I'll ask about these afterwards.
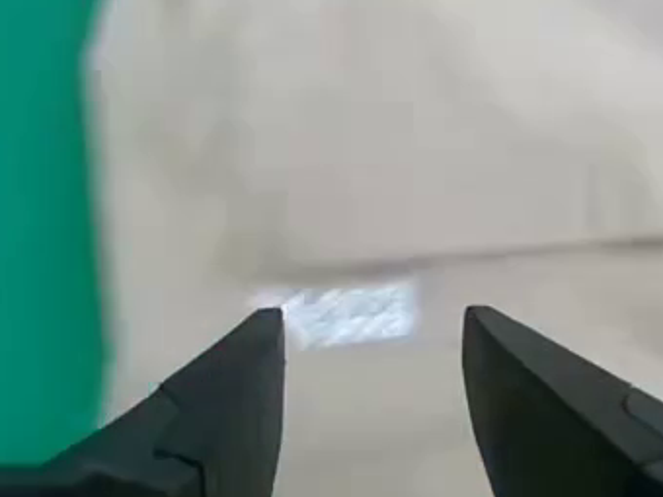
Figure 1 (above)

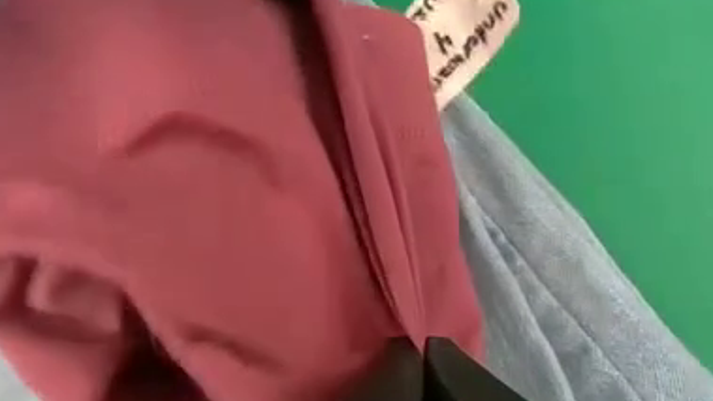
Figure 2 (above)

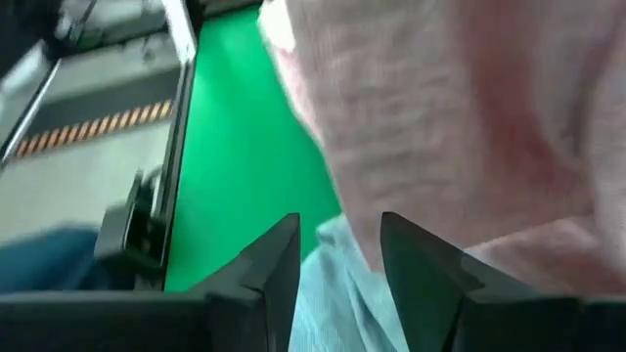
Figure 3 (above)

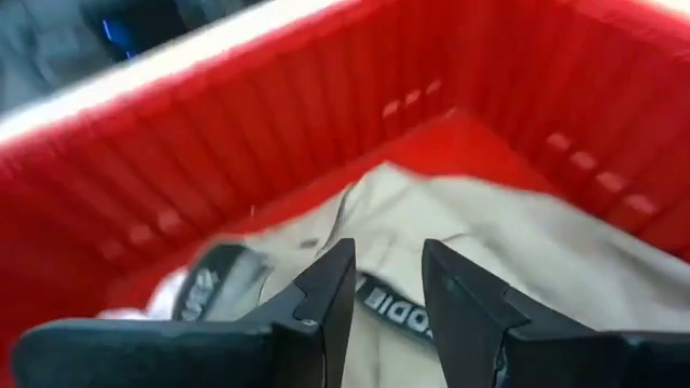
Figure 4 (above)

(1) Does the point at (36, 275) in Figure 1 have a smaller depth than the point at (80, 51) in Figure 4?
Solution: Yes
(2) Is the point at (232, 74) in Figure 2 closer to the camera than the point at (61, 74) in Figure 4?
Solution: Yes
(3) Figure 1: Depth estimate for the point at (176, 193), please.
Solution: 27.5 centimeters
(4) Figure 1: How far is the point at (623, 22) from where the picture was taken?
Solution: 32.1 centimeters
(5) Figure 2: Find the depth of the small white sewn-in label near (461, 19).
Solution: 20.0 centimeters
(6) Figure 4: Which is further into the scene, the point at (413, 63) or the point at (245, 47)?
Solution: The point at (413, 63)
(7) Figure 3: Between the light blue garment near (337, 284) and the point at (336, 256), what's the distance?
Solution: 1.8 centimeters
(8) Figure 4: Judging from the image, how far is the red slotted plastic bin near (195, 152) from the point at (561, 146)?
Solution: 36.4 centimeters
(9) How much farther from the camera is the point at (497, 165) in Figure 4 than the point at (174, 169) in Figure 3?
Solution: 7.5 centimeters
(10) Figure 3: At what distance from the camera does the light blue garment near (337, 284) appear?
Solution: 20.1 centimeters
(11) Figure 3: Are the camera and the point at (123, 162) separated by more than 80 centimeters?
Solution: Yes
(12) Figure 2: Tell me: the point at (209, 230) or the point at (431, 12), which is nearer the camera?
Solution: The point at (209, 230)
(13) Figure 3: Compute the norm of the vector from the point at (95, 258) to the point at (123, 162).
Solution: 140.0 centimeters
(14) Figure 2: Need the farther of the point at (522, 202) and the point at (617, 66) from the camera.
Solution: The point at (617, 66)
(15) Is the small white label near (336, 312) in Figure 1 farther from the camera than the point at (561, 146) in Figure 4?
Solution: No
